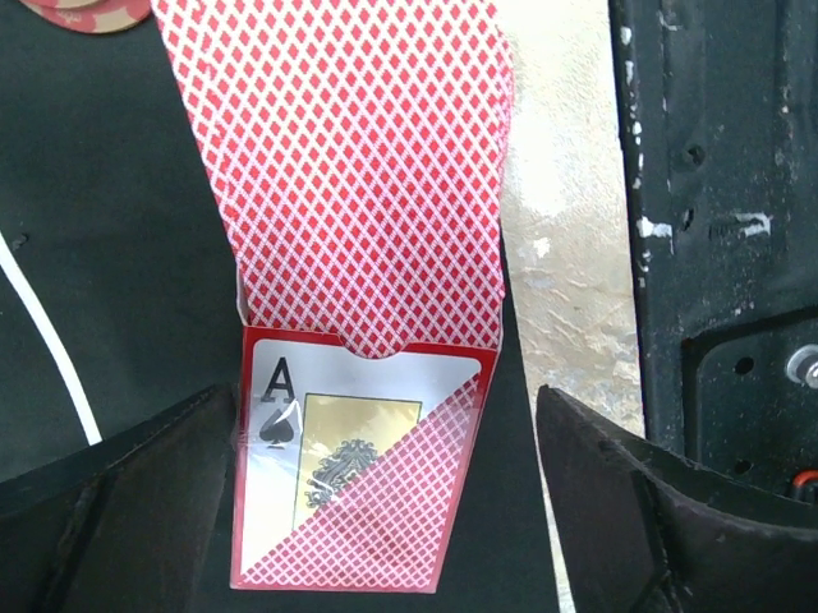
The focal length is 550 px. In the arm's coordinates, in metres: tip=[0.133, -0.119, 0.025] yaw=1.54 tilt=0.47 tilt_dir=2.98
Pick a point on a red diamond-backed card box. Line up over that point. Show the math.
Red diamond-backed card box: at (377, 190)
Where the gripper would land: (385, 401)
Offset right in the picture ≈ -0.002 m
Offset up in the picture ≈ 0.056 m
Picture right, in the arm's axes = (cos(yaw), sin(yaw)) = (cos(1.54), sin(1.54)) = (0.031, 1.000)
Picture up, in the arm's axes = (-sin(yaw), cos(yaw)) = (-1.000, 0.031)
Move = offset right * picture right + offset up * picture up = -0.002 * (0.031, 1.000) + 0.056 * (-1.000, 0.031) = (-0.056, 0.000) m
Goal = tip + move = (0.133, -0.119) + (-0.056, 0.000) = (0.077, -0.119) m
Length of the move = sqrt((-0.056)^2 + 0.000^2) = 0.056 m
Lined up already (within 0.02 m)? 0.056 >= 0.02, so no
